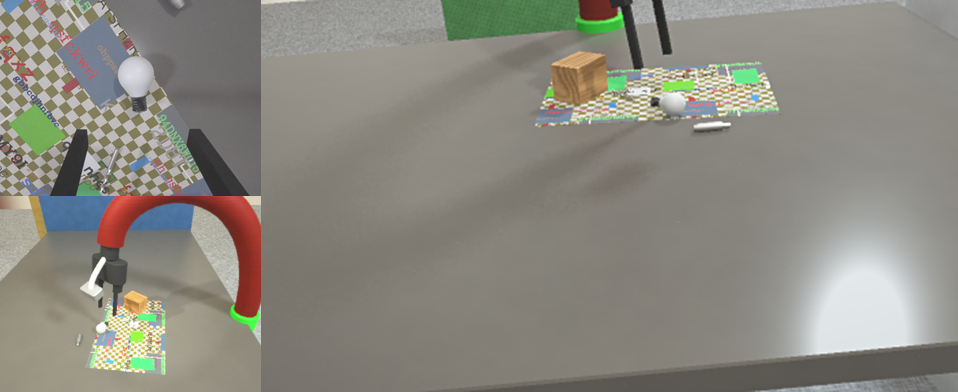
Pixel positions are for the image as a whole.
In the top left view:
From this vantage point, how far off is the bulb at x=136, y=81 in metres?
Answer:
0.131 m.
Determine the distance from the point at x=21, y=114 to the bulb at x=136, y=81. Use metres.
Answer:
0.123 m.
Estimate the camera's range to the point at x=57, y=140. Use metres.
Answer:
0.172 m.
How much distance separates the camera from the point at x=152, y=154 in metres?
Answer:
0.181 m.
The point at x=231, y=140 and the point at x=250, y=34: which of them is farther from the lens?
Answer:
The point at x=231, y=140.
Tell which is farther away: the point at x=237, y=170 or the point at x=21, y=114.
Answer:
The point at x=237, y=170.
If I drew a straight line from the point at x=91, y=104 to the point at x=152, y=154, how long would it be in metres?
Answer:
0.082 m.
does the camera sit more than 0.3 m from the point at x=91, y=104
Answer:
No.
